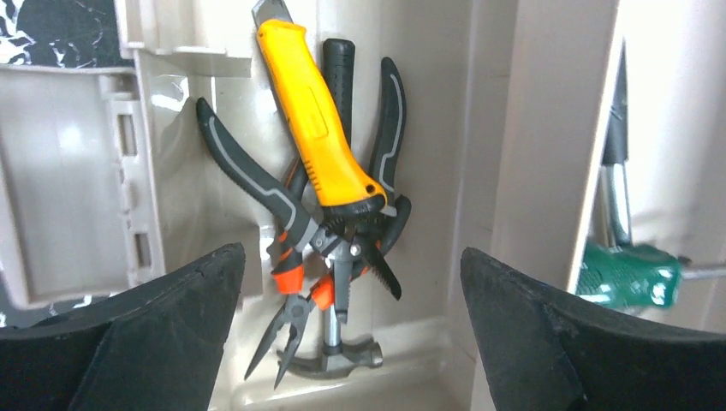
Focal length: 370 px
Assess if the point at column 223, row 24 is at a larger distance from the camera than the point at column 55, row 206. yep
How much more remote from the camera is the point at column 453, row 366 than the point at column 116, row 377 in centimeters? 27.4cm
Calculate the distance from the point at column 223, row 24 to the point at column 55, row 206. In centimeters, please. 13.4cm
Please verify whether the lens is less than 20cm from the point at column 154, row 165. yep
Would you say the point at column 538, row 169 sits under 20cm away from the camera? yep
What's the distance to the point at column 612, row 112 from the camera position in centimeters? 14.4cm
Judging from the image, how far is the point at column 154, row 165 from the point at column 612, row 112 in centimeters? 17.3cm
